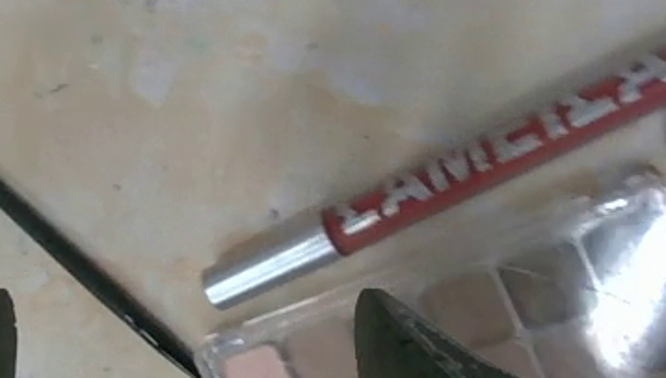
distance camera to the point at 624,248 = 20.7 centimeters
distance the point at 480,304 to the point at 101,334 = 11.5 centimeters
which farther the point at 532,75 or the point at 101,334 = the point at 101,334
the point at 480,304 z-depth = 21.5 centimeters
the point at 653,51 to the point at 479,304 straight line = 7.3 centimeters
